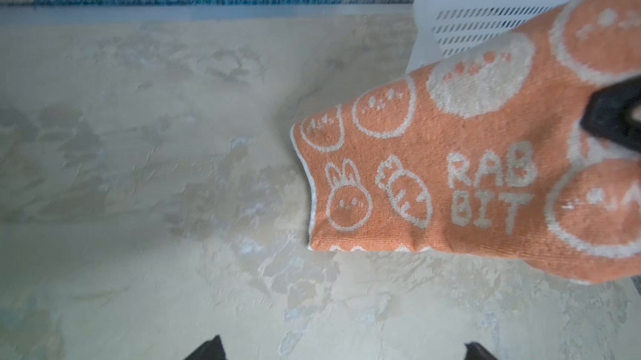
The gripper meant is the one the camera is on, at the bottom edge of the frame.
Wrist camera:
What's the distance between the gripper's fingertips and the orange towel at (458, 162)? Estimated at 13.7 cm.
